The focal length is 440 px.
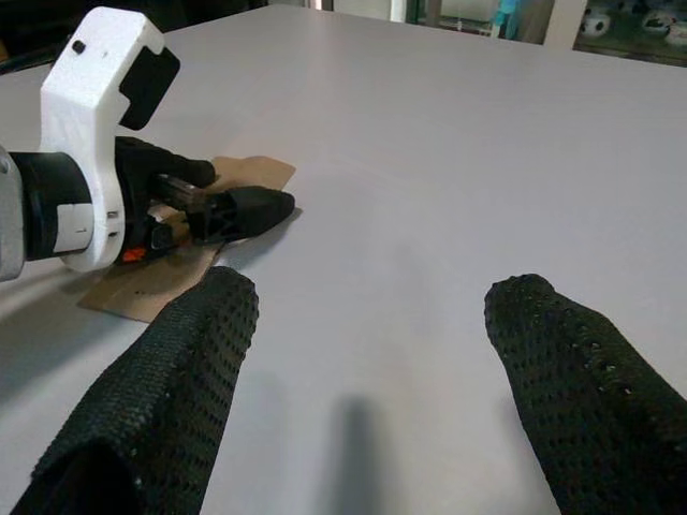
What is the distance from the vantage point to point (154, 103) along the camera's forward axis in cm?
19.3

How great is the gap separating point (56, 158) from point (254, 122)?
227mm

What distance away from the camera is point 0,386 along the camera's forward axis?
0.190 m

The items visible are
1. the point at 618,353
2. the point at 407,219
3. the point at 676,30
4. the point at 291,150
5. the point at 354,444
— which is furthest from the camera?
the point at 676,30

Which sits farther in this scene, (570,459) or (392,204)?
(392,204)

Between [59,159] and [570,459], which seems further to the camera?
[59,159]

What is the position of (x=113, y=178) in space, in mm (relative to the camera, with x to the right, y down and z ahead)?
(-98, -32, 185)

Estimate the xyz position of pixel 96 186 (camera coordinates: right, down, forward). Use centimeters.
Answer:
(-10.3, -2.8, 18.1)

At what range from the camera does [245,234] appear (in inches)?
9.60

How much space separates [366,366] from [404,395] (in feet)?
0.069

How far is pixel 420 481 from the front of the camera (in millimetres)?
155

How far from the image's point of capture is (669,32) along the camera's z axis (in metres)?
0.789

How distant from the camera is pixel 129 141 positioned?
20.9cm

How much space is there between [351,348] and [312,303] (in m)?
0.034

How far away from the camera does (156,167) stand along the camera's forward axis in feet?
0.704

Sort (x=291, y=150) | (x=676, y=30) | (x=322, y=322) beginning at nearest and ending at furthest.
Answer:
(x=322, y=322), (x=291, y=150), (x=676, y=30)

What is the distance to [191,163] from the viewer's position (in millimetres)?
245

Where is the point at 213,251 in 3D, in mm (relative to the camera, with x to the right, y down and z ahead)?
(-73, -1, 244)

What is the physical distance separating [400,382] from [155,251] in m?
0.140

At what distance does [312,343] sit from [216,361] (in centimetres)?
13.0

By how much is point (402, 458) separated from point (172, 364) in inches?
4.92

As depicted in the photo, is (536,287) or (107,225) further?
(107,225)

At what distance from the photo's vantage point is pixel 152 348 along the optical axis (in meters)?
0.066
